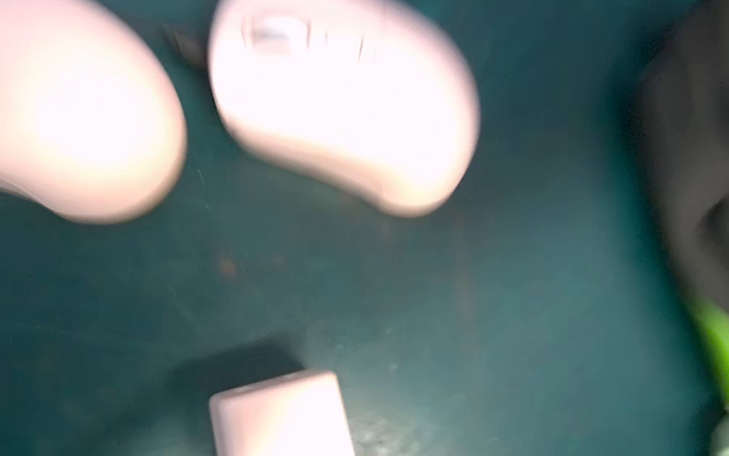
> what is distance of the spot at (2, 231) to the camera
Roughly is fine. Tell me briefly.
It's roughly 13 cm from the lens.
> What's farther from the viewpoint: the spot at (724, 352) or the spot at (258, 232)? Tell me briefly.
The spot at (724, 352), I'd say.
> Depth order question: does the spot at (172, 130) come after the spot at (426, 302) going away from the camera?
no
